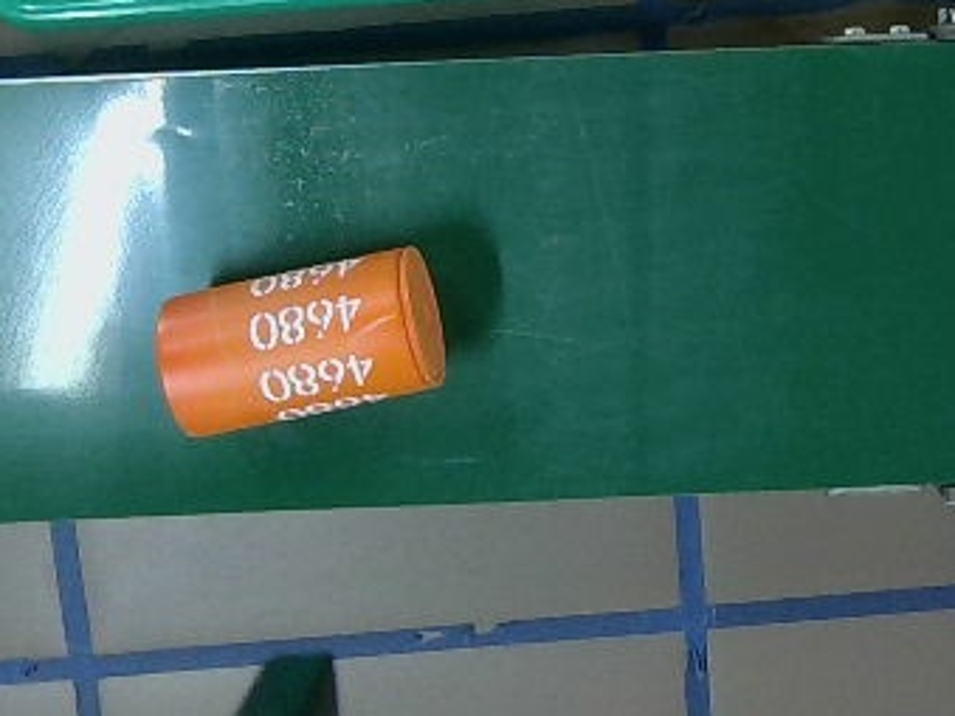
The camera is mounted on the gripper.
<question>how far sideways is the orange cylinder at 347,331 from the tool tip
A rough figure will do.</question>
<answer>left 0.10 meters</answer>
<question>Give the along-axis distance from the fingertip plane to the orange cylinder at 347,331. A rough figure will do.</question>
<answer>0.25 meters</answer>
